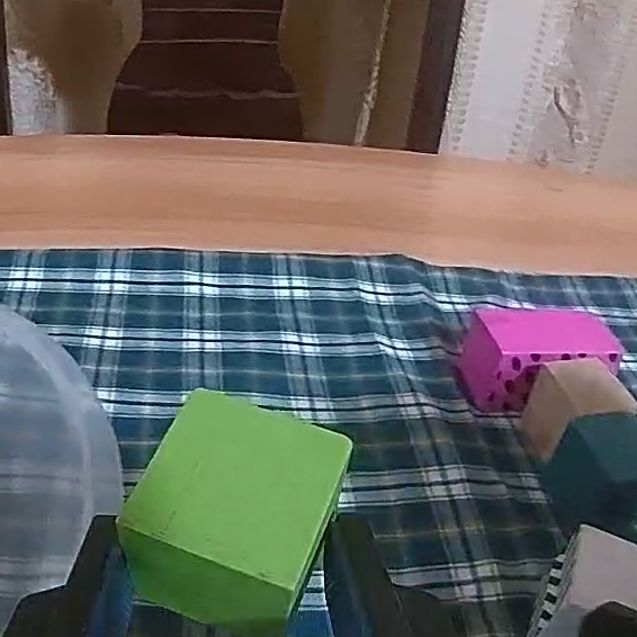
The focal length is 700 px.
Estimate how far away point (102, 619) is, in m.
0.093
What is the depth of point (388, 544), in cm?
19.9
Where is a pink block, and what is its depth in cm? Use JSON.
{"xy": [509, 347], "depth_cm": 23.9}
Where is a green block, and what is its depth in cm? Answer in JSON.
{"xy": [227, 514], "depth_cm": 10.6}
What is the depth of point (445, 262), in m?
0.346
